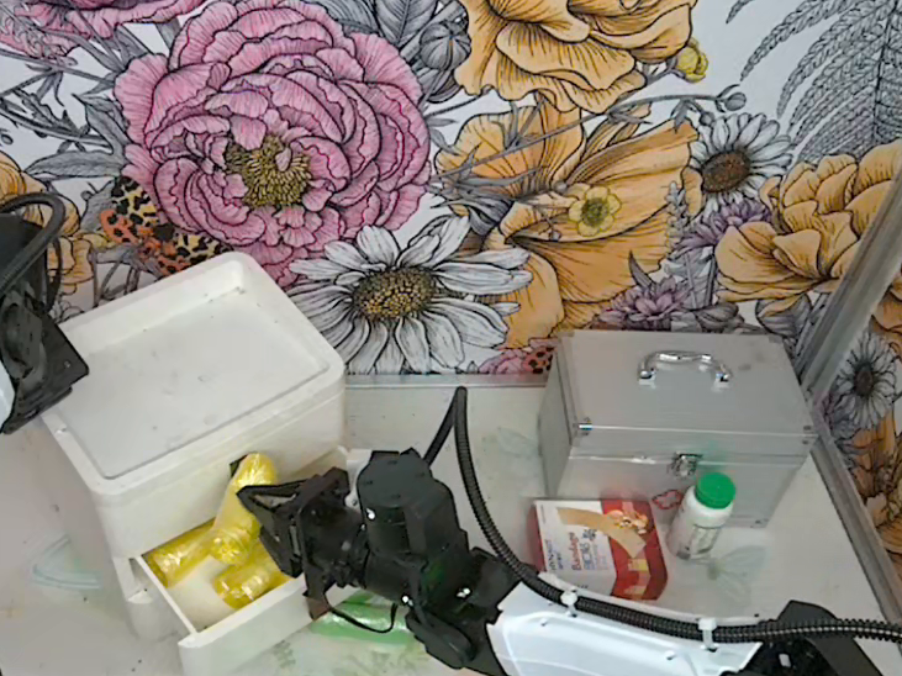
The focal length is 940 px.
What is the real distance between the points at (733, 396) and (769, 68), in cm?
33.6
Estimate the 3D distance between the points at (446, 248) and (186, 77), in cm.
35.6
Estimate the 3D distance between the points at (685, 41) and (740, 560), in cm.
55.8
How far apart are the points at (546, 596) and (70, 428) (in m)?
0.457
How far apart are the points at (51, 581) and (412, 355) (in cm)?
54.9
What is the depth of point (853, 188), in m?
1.064
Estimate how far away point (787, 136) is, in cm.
101.6
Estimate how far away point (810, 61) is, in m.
0.951
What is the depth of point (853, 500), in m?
1.182
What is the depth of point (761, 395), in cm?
102.4
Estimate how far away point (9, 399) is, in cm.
62.5
